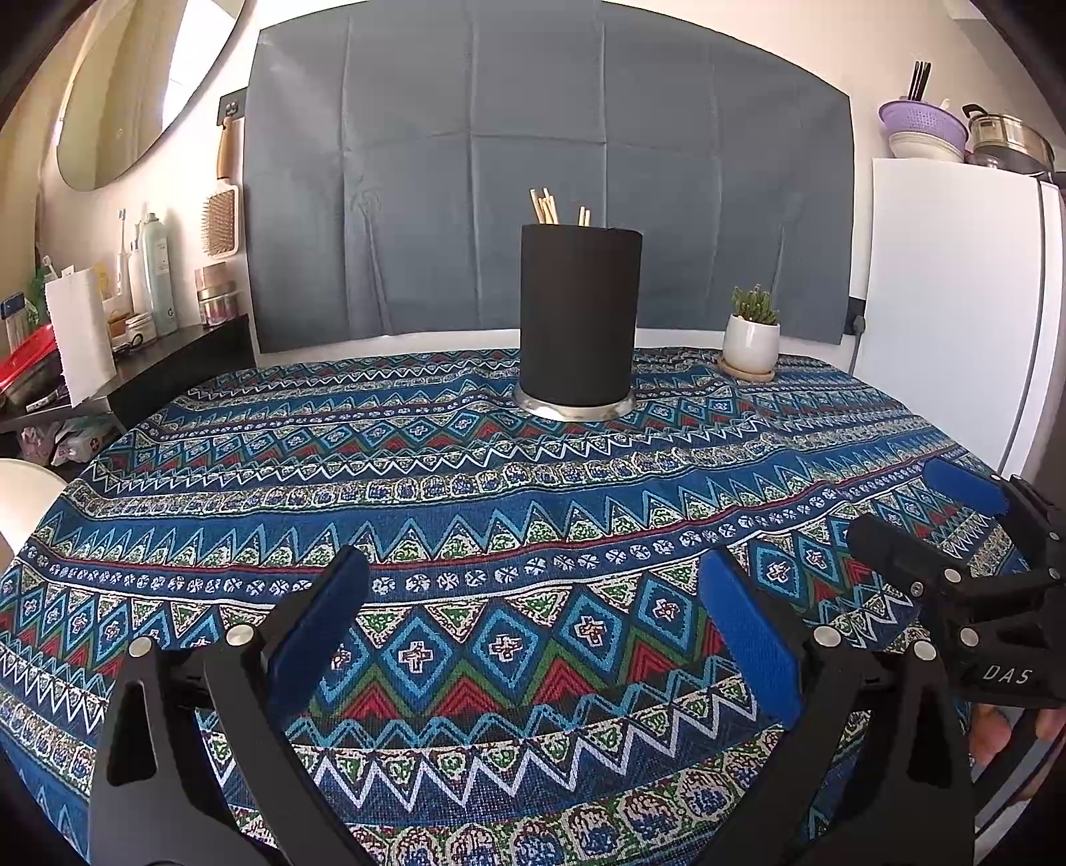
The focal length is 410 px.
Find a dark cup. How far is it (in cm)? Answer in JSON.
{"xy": [579, 275], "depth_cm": 30.1}
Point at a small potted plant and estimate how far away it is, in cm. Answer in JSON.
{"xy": [753, 332], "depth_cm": 45.1}
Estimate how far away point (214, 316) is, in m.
0.482
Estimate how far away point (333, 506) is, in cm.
23.2
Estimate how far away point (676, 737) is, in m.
0.112
